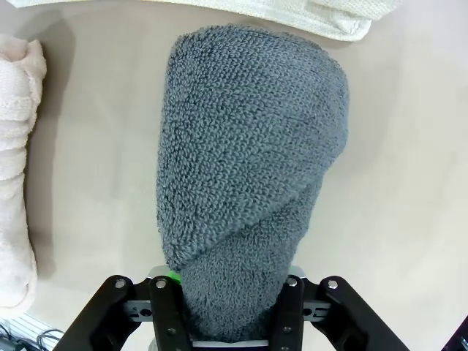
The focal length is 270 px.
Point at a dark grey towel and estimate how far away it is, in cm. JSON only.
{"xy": [248, 146], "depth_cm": 8.3}
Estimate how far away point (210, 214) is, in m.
0.088
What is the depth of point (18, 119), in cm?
11.8
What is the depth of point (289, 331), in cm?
7.6
